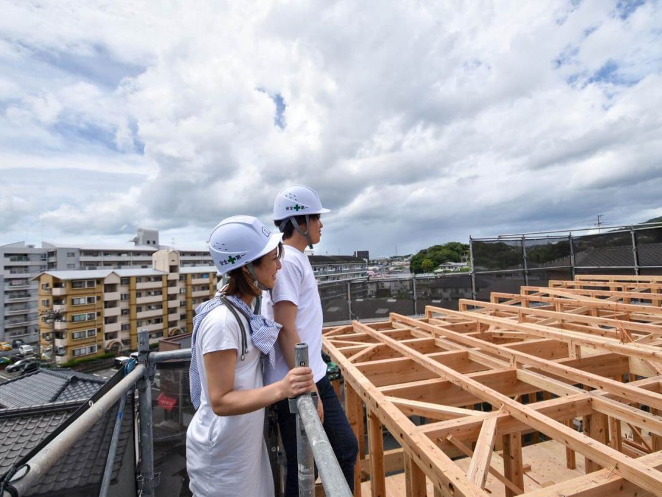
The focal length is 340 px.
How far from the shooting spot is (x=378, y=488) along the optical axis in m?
3.22

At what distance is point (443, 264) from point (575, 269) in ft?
158

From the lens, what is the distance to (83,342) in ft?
113

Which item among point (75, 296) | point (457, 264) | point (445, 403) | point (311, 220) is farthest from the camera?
point (457, 264)

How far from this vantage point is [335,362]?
14.9 feet

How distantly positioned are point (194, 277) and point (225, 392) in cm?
4545

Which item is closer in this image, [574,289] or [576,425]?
[576,425]

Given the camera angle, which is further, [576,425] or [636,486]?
[576,425]

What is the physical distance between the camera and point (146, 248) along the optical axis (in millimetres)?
58037

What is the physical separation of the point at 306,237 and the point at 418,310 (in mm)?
9975

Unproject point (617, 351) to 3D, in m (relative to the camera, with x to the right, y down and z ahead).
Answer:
(3.16, 1.14, 3.63)

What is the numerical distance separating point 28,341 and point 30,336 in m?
0.54

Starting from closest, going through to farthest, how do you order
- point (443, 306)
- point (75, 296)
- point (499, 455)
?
point (499, 455), point (443, 306), point (75, 296)

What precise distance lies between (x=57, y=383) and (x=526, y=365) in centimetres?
1077

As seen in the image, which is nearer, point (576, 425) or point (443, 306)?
point (576, 425)

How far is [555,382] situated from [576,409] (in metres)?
0.46

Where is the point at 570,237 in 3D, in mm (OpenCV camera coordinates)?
(8997, -397, 12443)

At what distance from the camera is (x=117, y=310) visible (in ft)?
121

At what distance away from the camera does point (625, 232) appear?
36.7 ft

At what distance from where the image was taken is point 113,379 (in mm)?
2403

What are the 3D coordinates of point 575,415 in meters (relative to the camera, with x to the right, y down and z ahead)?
(2.09, 1.42, 2.82)

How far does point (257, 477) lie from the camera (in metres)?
1.68

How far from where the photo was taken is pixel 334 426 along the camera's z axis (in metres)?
2.12
